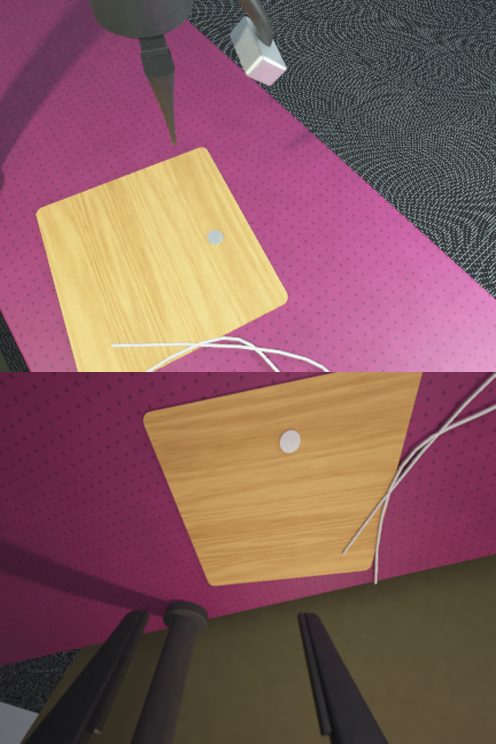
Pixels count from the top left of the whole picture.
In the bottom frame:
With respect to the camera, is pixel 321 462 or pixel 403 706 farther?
pixel 403 706

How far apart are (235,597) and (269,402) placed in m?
0.312

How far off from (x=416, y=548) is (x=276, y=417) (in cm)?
29.1

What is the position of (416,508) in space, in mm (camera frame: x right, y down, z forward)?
(230, -68, 292)

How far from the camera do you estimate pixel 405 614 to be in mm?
548

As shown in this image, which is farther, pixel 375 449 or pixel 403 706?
pixel 403 706

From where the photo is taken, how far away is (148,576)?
388 millimetres

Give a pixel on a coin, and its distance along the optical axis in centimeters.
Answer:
[289,441], 23.9 centimeters

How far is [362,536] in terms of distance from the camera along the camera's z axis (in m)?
0.321

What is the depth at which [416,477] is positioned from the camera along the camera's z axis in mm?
267

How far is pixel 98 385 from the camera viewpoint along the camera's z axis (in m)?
0.214

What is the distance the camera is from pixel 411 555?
1.131 ft

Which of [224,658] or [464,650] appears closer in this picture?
[464,650]

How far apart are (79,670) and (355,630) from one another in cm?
102.2

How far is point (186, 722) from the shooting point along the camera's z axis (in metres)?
0.554

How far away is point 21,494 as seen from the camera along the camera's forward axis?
29.1cm

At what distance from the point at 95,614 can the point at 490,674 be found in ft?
2.642

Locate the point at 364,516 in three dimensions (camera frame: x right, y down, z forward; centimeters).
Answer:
(16.1, -5.7, 29.9)
